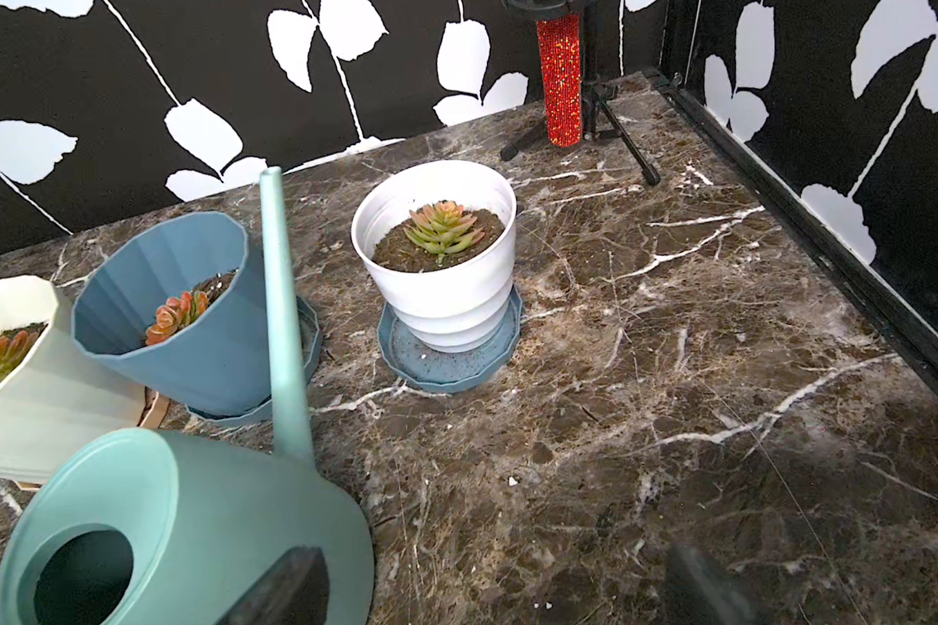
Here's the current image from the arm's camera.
The blue saucer at (437, 370) lies roughly 325 millimetres from the fingertips.
To grasp the white pot at (447, 305), the jaws have to slide left.
